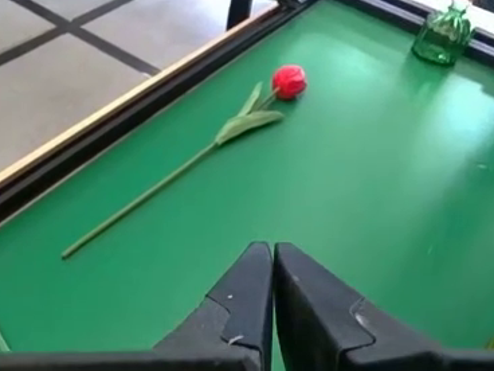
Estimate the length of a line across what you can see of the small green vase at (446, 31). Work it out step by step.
True size ≈ 6.6 cm
Opposite edges: (425, 20), (468, 43)
Size in pixels = √((468 - 425)² + (43 - 20)²) = 49 px
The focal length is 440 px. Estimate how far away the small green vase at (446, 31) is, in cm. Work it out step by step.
Depth = focal length · true size / size in pixels = 440 · 6.6 / 49 = 59.3 cm
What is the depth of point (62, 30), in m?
2.02
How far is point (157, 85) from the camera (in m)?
0.47
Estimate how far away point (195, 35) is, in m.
2.13
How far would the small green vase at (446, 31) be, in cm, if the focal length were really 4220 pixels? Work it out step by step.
Depth = focal length · true size / size in pixels = 4220 · 6.6 / 49 = 568.4 cm
